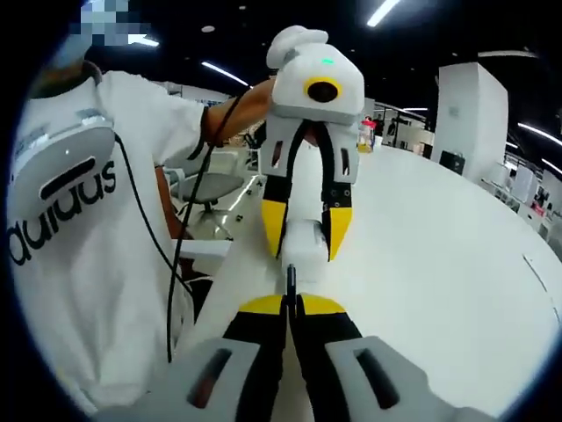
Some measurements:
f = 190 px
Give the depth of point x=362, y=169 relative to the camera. Measured from the camera, point x=362, y=169 is 546mm away.
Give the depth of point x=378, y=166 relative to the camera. Measured from the camera, point x=378, y=166 is 626mm away.
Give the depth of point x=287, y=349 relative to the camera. Measured from the camera, point x=287, y=349 is 99mm away.
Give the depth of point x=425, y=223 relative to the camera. Measured from the camera, point x=425, y=223 is 259mm away.
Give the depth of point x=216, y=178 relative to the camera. Measured from the camera, point x=216, y=178 is 1334mm away.
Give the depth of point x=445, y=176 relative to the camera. Measured from the camera, point x=445, y=176 is 725mm away.
